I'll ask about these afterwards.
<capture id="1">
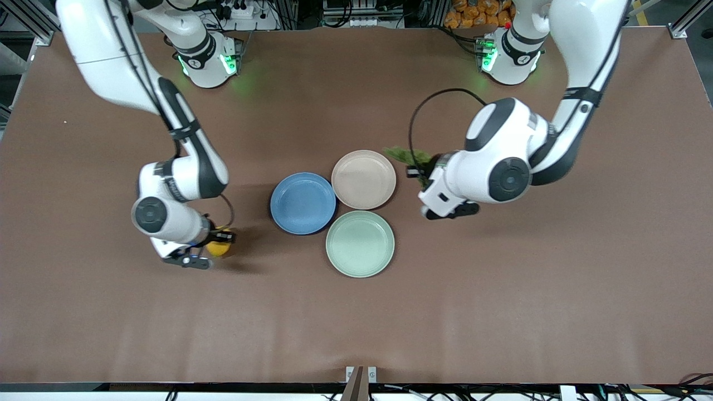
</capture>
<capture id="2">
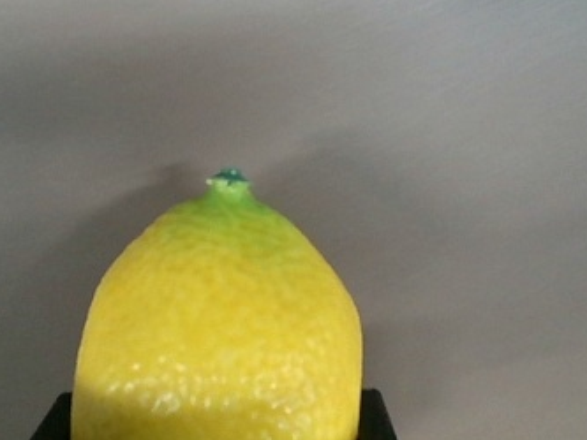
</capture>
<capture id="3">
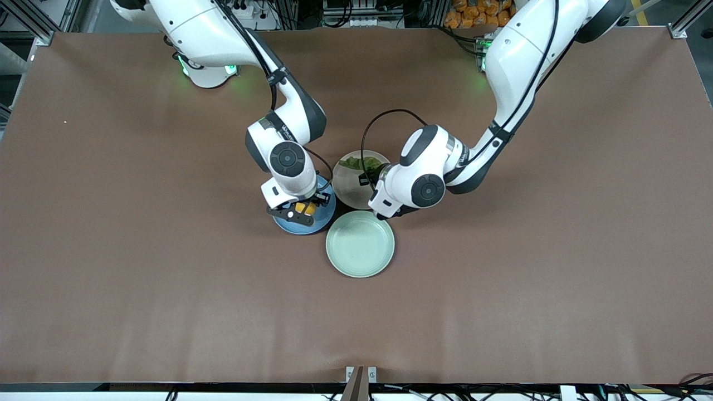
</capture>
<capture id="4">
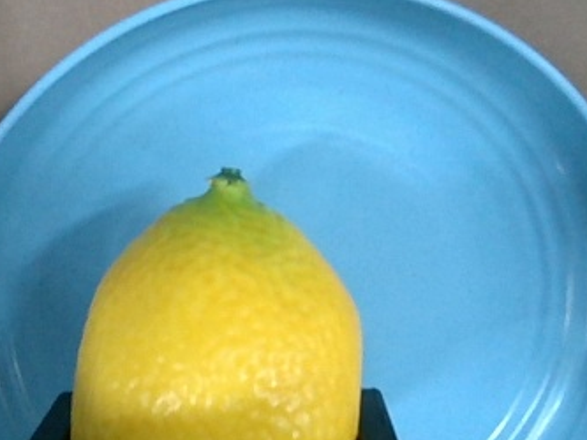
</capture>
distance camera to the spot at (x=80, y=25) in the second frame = 16.4 centimetres
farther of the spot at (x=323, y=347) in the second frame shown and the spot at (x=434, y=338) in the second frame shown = the spot at (x=434, y=338) in the second frame shown
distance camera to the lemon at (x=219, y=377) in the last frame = 11.8 centimetres
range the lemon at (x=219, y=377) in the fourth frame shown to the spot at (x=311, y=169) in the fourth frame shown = 8.9 centimetres
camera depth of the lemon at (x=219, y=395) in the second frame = 11.8 centimetres
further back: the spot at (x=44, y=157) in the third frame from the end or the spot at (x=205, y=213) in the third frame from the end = the spot at (x=44, y=157) in the third frame from the end
